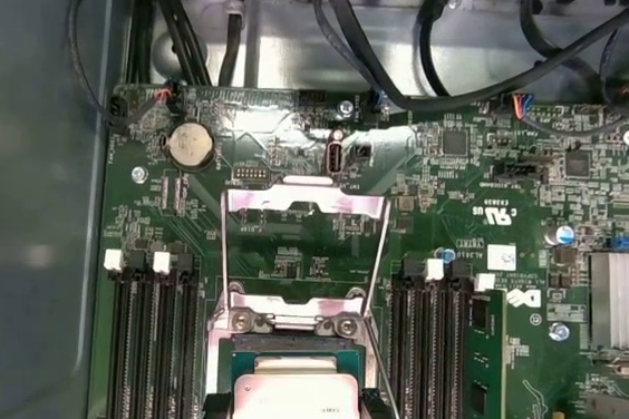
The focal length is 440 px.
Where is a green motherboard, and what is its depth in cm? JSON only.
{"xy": [489, 351], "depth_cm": 17.5}
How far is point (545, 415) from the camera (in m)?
0.196
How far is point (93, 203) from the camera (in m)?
0.199
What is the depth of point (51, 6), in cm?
15.7
